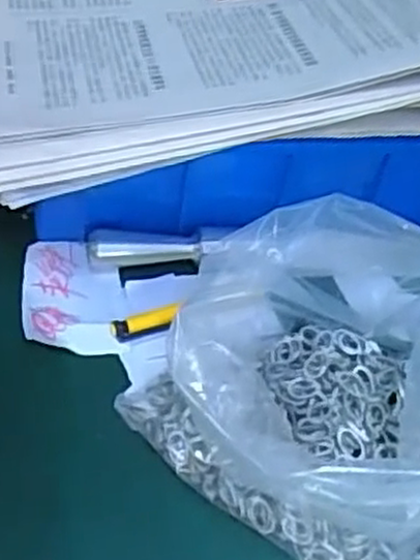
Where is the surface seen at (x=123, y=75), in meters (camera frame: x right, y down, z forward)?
(-0.043, -0.101, 0.384)

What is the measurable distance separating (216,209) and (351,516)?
18.5 centimetres

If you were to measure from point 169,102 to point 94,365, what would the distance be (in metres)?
0.14

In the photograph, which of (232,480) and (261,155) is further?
(261,155)

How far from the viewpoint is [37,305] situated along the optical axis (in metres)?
0.40

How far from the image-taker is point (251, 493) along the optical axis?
34.7cm

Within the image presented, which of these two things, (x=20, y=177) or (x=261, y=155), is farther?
(x=261, y=155)

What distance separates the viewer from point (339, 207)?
359mm

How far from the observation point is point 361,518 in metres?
0.31

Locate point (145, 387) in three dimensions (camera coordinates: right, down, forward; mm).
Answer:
(-32, 53, 384)

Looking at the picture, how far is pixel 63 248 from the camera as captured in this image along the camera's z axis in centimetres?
43.5

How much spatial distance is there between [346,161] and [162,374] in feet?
0.48

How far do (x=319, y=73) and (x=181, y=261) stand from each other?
0.412ft

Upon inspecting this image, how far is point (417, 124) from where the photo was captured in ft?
1.25

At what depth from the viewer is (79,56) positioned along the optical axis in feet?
1.29

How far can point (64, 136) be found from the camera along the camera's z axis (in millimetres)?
346

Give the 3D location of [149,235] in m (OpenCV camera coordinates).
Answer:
(-0.033, -0.025, 0.429)

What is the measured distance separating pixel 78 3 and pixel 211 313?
0.619 ft

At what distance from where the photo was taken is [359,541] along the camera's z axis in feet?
1.11

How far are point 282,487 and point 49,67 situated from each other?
22.9cm

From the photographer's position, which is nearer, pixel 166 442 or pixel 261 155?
pixel 166 442
